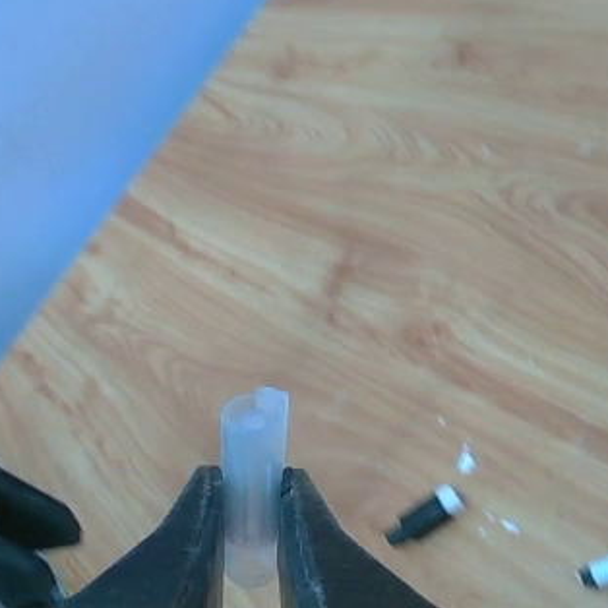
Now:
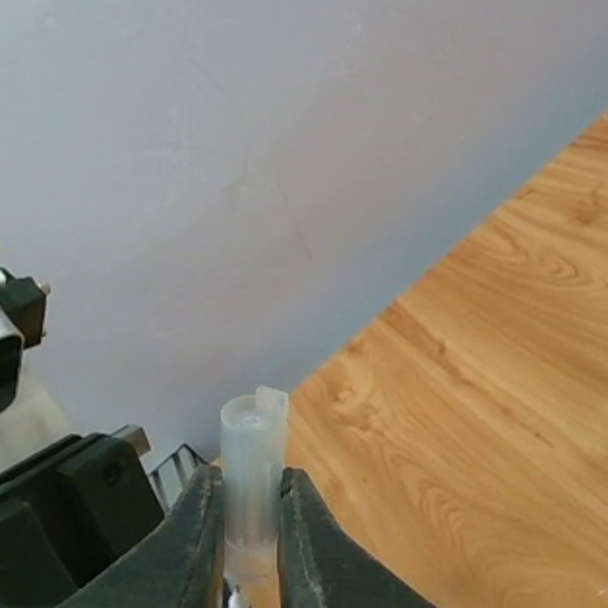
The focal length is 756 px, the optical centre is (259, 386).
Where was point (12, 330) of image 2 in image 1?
moved
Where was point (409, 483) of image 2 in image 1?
[156, 364]
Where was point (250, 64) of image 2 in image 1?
out of view
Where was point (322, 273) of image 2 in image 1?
[47, 178]
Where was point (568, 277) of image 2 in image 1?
[273, 133]
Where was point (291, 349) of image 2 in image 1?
[35, 264]
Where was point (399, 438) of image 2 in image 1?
[143, 324]
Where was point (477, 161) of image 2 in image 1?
[181, 36]
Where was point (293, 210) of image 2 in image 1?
out of view
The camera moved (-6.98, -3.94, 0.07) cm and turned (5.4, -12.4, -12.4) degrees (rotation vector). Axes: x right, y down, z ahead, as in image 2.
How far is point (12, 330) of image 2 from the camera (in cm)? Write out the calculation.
Same point in image 1: it moved, so can't triangulate
Depth ≈ 19.5 cm
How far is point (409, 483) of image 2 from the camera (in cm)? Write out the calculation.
Same point in image 1: (156, 364)
Lens distortion: small
With the camera's turn undone = (156, 364) rotated by (-5.4, 12.4, 12.4) degrees = (319, 431)
Shift in x = 319 - 409 = -90 px
Pixels from centre = 319 - 259 = 60 px
Depth = (focal length × move right - pixels from centre × move ahead) / shift = (756 × (-6.98) - 60 × 0.07) / (-90) = (-5276.88 - 4.2) / (-90) = -5281.08 / (-90) = 58.7 cm
